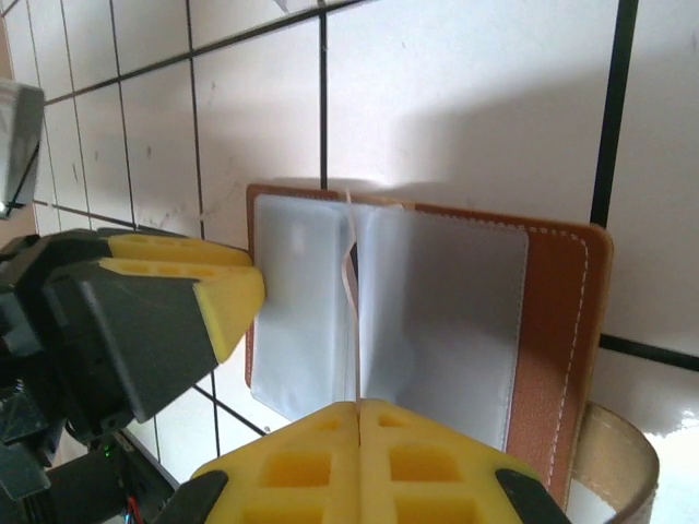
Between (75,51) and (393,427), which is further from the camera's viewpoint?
(75,51)

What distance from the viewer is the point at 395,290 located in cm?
14.2

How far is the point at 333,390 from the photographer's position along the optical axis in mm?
169

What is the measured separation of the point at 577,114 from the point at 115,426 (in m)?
0.182

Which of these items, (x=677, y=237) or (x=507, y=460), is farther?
(x=677, y=237)

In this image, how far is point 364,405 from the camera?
3.39 inches

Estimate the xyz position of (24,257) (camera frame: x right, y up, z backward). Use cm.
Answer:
(-12.0, 0.4, -15.8)

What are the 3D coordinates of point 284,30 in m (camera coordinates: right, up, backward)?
(-0.026, 0.096, -0.173)

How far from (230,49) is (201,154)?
0.189 ft

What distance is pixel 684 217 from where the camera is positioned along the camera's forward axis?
96mm

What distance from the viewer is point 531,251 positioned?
4.43 inches

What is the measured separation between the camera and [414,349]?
13.8 centimetres

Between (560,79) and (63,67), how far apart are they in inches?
16.08

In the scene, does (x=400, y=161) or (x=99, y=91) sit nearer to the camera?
(x=400, y=161)

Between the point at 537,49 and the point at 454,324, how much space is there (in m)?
0.078

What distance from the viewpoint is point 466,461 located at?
0.065 meters

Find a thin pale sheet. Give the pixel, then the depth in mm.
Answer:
[352, 295], 150 mm

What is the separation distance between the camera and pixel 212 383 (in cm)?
26.9
